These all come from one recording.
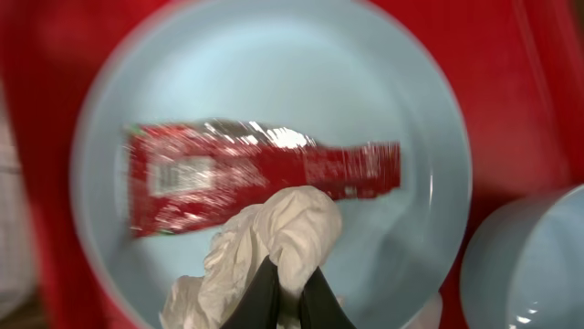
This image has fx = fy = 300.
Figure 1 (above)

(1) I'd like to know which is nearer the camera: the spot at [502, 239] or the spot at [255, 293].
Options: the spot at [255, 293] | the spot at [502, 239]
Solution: the spot at [255, 293]
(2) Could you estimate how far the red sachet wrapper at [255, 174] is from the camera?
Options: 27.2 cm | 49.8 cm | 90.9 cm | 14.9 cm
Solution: 14.9 cm
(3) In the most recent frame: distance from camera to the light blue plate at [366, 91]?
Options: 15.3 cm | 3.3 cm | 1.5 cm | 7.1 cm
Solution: 15.3 cm
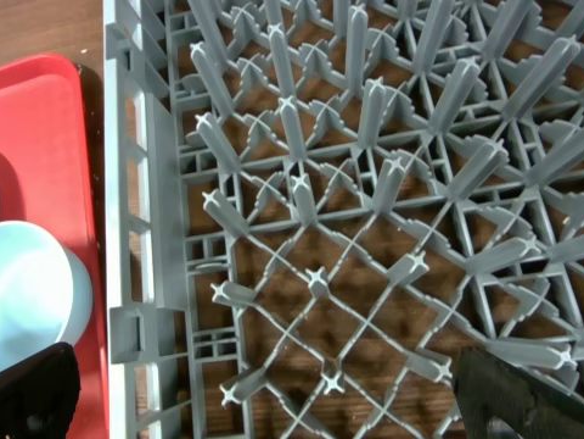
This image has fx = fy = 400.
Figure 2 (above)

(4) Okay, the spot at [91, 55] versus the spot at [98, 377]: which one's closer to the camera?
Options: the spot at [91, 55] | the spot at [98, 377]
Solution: the spot at [98, 377]
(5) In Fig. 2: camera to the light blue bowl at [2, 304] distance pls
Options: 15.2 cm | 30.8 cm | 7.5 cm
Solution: 30.8 cm
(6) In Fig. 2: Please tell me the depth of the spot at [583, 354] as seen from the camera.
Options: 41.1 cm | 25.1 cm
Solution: 25.1 cm
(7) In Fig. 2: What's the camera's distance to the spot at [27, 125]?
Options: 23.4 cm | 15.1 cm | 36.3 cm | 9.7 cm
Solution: 36.3 cm
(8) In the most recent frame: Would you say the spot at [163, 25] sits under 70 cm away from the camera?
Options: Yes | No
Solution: Yes
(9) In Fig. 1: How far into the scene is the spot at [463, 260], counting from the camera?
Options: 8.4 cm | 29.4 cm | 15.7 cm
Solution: 15.7 cm
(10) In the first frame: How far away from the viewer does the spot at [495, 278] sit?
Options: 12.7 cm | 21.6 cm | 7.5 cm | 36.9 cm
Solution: 12.7 cm
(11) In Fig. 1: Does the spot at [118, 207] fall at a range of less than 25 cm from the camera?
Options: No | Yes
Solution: Yes
